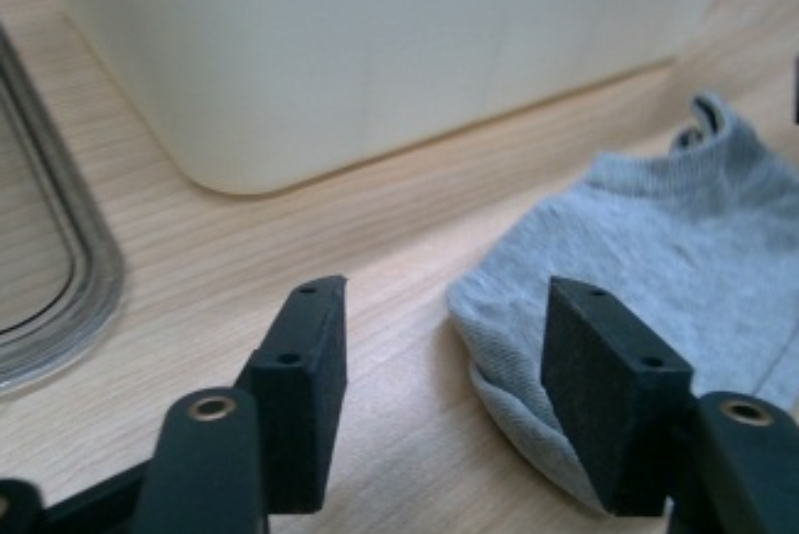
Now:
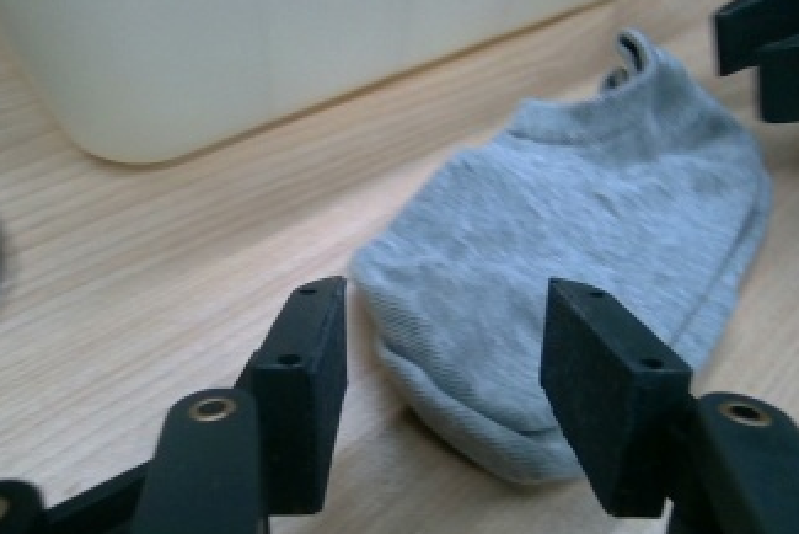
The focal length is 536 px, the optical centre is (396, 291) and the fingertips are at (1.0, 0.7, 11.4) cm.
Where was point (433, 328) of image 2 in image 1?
[531, 363]
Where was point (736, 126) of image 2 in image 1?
out of view
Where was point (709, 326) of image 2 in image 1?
[792, 376]
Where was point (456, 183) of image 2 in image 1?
[542, 227]
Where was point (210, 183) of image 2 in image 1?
[304, 215]
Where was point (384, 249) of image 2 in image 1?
[475, 286]
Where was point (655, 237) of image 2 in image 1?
[733, 288]
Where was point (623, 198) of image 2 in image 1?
[700, 250]
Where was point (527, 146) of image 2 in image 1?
[603, 196]
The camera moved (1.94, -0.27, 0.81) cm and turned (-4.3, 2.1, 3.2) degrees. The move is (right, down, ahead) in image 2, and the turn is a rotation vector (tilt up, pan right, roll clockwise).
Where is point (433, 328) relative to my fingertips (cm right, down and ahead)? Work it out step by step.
Match in image 1: (531, 363)
Lens distortion: small
Without the rotation = (531, 363) rotated by (4.3, -2.1, -3.2) degrees = (512, 315)
Shift in x = 512 - 433 = 79 px
Pixels from centre = 512 - 396 = 116 px
Depth = (focal length * move right - pixels from centre * move ahead) / shift = (536 * 1.94 - 116 * 0.81) / 79 = (1039.84 - 93.96) / 79 = 945.88 / 79 = 12.0 cm
Right of the camera = (x - centre x) * depth / focal length = (433 - 396) * 12.0 / 536 = 0.8 cm
Down from the camera = (y - centre y) * depth / focal length = (328 - 291) * 12.0 / 536 = 0.8 cm
From the fingertips = (right, down, depth) - fingertips = (0.8, 0.8, 12.0) - (1.0, 0.7, 11.4) = (-0.2, 0.1, 0.6) cm
Between the fingers? maybe
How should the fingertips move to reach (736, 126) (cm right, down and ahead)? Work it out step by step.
Match in image 1: out of view, so can't triangulate
Depth by eye ~ 18.6 cm
Right of the camera = (x - centre x) * depth / focal length = (736 - 396) * 18.6 / 536 = 11.8 cm
Down from the camera = (y - centre y) * depth / focal length = (126 - 291) * 18.6 / 536 = -5.7 cm
From the fingertips = (right, down, depth) - fingertips = (11.8, -5.7, 18.6) - (1.0, 0.7, 11.4) = (10.8, -6.4, 7.2) cm
Between the fingers? no
